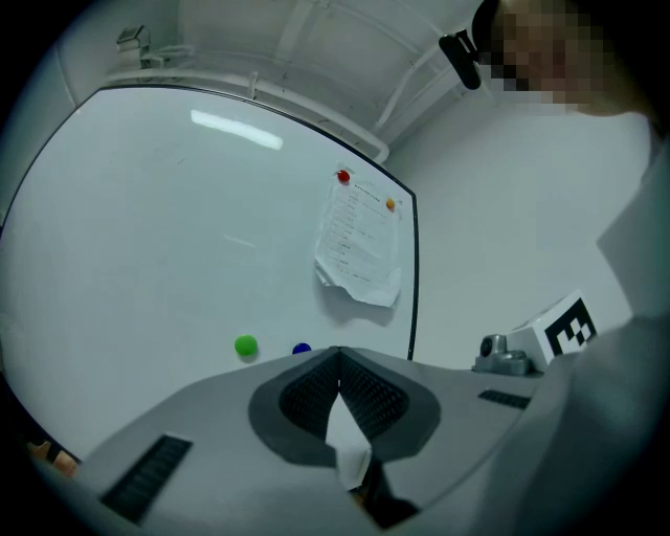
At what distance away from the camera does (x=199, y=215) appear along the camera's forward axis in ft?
0.587

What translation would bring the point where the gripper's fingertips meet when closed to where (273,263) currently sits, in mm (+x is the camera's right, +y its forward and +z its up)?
(-99, 114, 61)

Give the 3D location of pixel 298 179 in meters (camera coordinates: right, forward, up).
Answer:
(-0.069, 0.270, 0.168)

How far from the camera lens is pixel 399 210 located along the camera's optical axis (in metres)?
0.406

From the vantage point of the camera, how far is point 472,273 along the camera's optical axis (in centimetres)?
76.1

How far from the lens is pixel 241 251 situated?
0.204 meters

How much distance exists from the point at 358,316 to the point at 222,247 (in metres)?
0.248

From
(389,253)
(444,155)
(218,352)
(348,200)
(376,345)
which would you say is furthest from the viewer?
(444,155)

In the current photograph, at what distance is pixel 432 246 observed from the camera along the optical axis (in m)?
1.044

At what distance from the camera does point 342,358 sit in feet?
0.317

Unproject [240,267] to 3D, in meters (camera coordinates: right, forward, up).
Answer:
(-0.132, 0.200, 0.001)

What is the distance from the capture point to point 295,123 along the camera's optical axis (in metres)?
0.295

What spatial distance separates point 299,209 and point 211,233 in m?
0.144

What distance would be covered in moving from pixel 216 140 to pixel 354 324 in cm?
42.4

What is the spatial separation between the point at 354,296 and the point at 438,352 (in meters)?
0.926

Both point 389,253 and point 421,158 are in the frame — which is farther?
point 421,158

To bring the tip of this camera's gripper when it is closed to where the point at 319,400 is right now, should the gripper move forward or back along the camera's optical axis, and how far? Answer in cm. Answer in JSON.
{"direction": "back", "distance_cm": 3.4}

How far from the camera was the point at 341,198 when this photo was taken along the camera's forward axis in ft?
1.021

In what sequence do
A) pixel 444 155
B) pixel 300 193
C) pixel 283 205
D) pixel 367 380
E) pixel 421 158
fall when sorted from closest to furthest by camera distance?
pixel 367 380
pixel 283 205
pixel 300 193
pixel 444 155
pixel 421 158

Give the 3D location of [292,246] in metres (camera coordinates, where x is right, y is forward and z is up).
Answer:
(-0.068, 0.243, 0.035)

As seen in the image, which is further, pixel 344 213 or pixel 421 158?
pixel 421 158

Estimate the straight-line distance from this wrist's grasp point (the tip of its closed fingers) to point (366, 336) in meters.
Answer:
0.196

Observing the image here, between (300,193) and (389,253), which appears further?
(389,253)

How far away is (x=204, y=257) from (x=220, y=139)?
0.742 ft

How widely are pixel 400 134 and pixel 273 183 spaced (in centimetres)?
203.4

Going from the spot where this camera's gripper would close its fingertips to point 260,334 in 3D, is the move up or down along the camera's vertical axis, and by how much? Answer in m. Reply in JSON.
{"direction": "down", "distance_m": 0.038}

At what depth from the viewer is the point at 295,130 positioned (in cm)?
29.0
